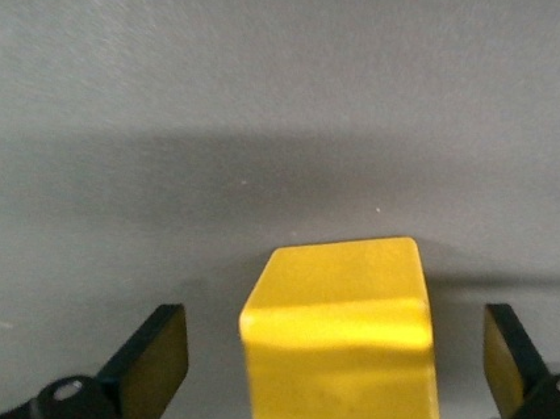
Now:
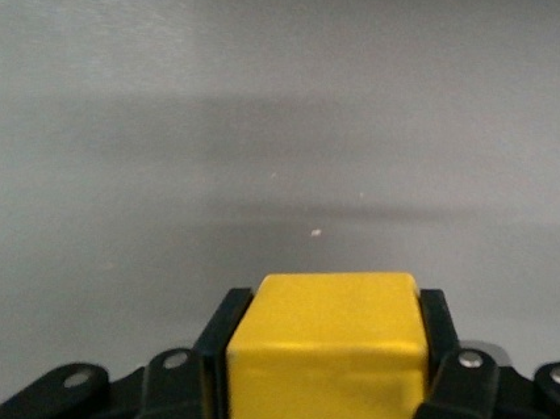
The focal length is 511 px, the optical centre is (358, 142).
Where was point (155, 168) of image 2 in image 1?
[70, 170]
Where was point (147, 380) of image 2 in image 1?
on the gripper
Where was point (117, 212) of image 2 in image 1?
[15, 237]
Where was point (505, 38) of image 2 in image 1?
out of view
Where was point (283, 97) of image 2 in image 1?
[259, 56]
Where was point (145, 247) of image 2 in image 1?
[57, 291]
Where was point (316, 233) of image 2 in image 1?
hidden
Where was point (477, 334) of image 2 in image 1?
out of view
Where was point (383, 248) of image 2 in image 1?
hidden
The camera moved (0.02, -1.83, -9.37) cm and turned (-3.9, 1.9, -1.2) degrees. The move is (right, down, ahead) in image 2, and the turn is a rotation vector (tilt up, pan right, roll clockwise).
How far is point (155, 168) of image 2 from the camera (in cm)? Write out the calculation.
Match in image 1: (70, 170)
Lens distortion: small
Without the rotation = (70, 170) rotated by (3.9, -1.9, 1.2) degrees = (47, 129)
Disparity in x = 47 - 155 = -108 px
Pixels from centre = 47 - 358 = -311 px
Depth = (focal length · move right - pixels from centre · move ahead) / disparity = (511 · 0.02 - (-311) · (-9.37)) / (-108) = (10.22 - 2914.07) / (-108) = -2903.85 / (-108) = 26.9 cm
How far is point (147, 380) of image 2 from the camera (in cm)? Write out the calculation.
Match in image 1: it moves with the camera, so can't triangulate
Estimated depth ≈ 10.8 cm
